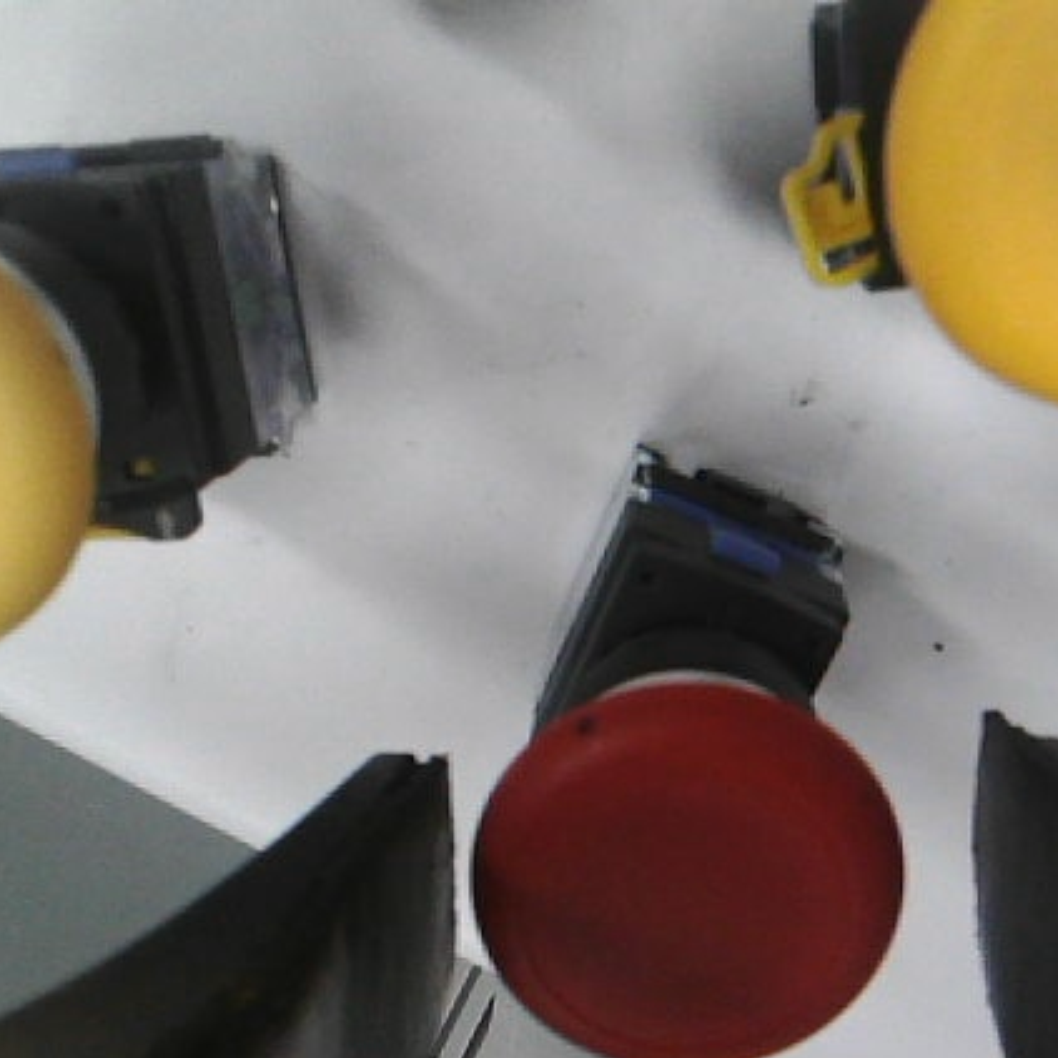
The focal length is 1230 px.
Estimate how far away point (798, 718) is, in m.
0.11
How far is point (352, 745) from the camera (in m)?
0.19
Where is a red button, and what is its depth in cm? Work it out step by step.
Location: (688, 853)
Endpoints: (475, 876), (901, 876)
Size in pixels = 901 − 475 = 426 px
Real size ≈ 3.7 cm
Distance from the camera = focal length × real size / size in pixels = 1230 × 3.7 / 426 = 10.7 cm
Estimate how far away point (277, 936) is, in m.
0.08
